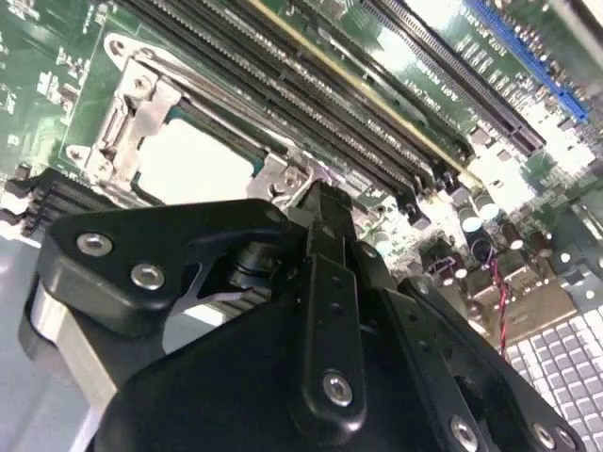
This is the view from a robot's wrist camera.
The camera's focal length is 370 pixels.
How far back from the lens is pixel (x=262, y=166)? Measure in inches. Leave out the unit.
6.3
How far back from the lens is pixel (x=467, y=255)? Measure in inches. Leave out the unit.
7.6
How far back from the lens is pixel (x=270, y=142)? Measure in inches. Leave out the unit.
6.2
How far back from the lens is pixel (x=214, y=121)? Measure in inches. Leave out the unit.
5.9
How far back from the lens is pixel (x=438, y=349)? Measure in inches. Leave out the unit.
3.4
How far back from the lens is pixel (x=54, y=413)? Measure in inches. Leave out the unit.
6.4
